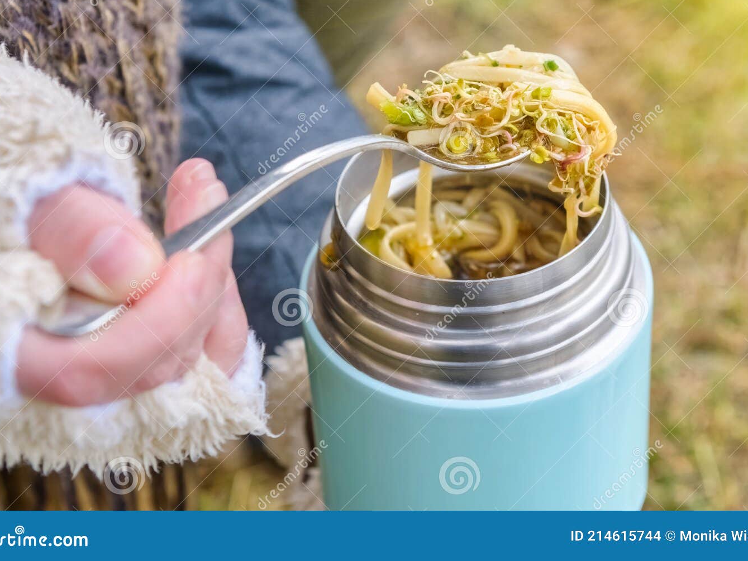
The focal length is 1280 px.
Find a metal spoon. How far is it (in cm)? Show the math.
Pixel: (236, 210)
Opposite edges: (39, 321), (525, 152)
Apparent size = √((525 - 39)² + (321 - 152)²) = 515 px
Physical size ≈ 13.3 cm
Distance = focal length · physical size / apparent size = 1280 · 13.3 / 515 = 33.1 cm
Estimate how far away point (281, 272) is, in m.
0.47
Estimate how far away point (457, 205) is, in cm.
42.6
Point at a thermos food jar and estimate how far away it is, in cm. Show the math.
Pixel: (480, 370)
Opposite edges: (306, 343), (647, 394)
Apparent size = √((647 - 306)² + (394 - 343)²) = 345 px
Physical size ≈ 10.1 cm
Distance = focal length · physical size / apparent size = 1280 · 10.1 / 345 = 37.5 cm
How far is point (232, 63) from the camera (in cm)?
48.5
